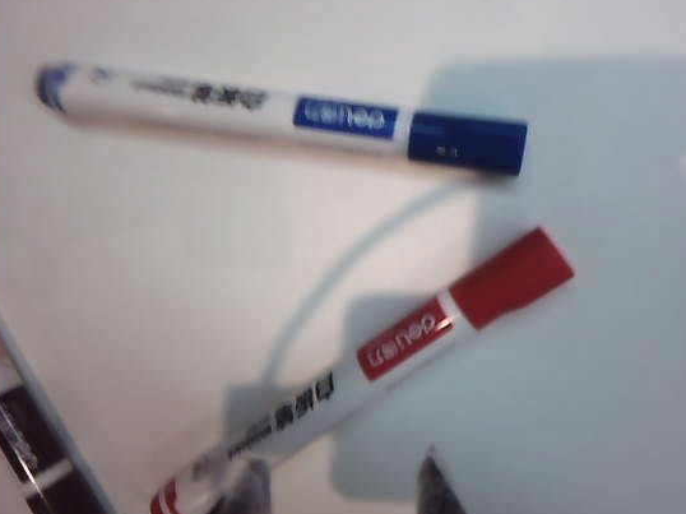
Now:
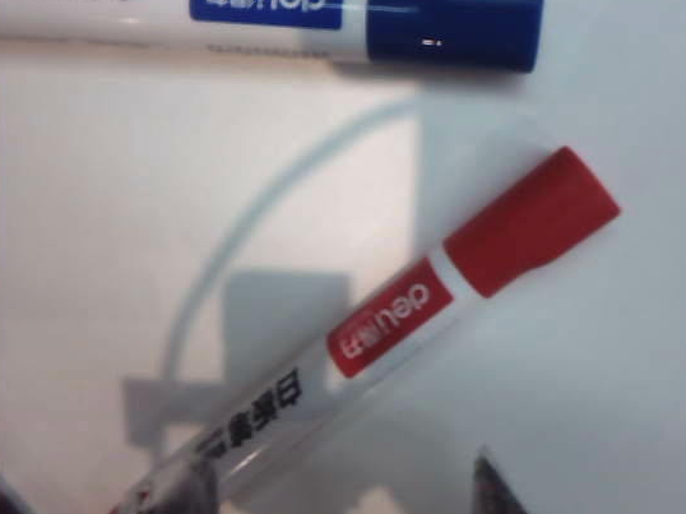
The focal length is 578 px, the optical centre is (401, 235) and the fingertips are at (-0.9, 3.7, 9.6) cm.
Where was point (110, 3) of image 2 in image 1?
[241, 113]
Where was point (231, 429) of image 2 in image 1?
[277, 417]
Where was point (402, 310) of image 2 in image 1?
[415, 333]
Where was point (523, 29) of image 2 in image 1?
[513, 150]
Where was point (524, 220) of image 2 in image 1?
[507, 275]
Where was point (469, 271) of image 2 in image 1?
[467, 308]
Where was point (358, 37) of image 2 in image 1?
[403, 146]
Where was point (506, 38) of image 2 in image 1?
[501, 155]
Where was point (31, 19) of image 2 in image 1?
[184, 119]
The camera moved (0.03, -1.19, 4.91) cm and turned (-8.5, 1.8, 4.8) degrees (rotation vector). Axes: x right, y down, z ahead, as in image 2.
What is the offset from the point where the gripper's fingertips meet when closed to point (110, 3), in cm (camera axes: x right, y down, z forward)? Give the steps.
Same point in image 1: (241, 113)
Lens distortion: small
Corrected for the turn = (241, 113) rotated by (8.5, -1.8, -4.8) degrees = (200, 34)
Shift in x = 200 - 110 = 90 px
Pixels from centre = 200 - 401 = -201 px
Depth = (focal length · move right - pixels from centre · move ahead) / shift = (578 · 0.03 - (-201) · 4.91) / 90 = (17.34 - (-986.91)) / 90 = 1004.25 / 90 = 11.2 cm
Right of the camera = (x - centre x) · depth / focal length = (110 - 401) · 11.2 / 578 = -5.6 cm
Down from the camera = (y - centre y) · depth / focal length = (3 - 235) · 11.2 / 578 = -4.5 cm
Offset = (right, down, depth) - fingertips = (-5.6, -4.5, 11.2) - (-0.9, 3.7, 9.6) = (-4.7, -8.2, 1.6) cm
Between the fingers? no
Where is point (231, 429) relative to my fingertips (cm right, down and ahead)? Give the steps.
Same point in image 1: (277, 417)
Lens distortion: small
Corrected for the turn = (277, 417) rotated by (8.5, -1.8, -4.8) degrees = (274, 337)
Shift in y = 337 - 429 = -92 px
Pixels from centre = 337 - 235 = 102 px
Depth = (focal length · move down - pixels from centre · move ahead) / shift = (578 · (-1.19) - 102 · 4.91) / (-92) = (-687.82 - 500.82) / (-92) = -1188.64 / (-92) = 12.9 cm
Right of the camera = (x - centre x) · depth / focal length = (231 - 401) · 12.9 / 578 = -3.8 cm
Down from the camera = (y - centre y) · depth / focal length = (429 - 235) · 12.9 / 578 = 4.3 cm
Offset = (right, down, depth) - fingertips = (-3.8, 4.3, 12.9) - (-0.9, 3.7, 9.6) = (-2.9, 0.6, 3.3) cm
Between the fingers? no
